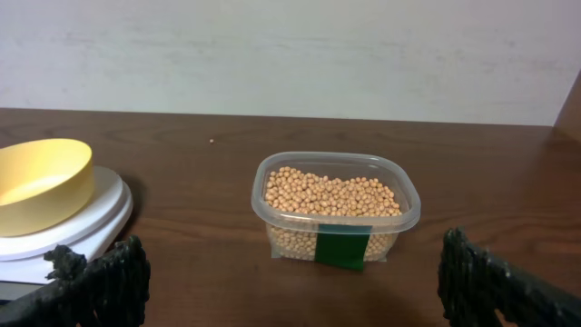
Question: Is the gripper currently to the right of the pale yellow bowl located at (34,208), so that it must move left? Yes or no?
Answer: Yes.

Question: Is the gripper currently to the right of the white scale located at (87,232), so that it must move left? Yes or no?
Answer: Yes.

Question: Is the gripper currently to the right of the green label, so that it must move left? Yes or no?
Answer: No.

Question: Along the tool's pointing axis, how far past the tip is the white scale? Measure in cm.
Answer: 15.9 centimeters.

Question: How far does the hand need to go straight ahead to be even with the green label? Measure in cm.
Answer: 14.7 centimeters.

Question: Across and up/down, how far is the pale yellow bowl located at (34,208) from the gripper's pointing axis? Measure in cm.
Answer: Left by 22.0 centimeters, then down by 7.0 centimeters.

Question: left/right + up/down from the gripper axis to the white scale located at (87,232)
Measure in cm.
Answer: Left by 19.8 centimeters, then down by 11.1 centimeters.

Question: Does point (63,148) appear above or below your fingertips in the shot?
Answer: Above.

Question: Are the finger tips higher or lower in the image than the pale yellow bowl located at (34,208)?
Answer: Lower.

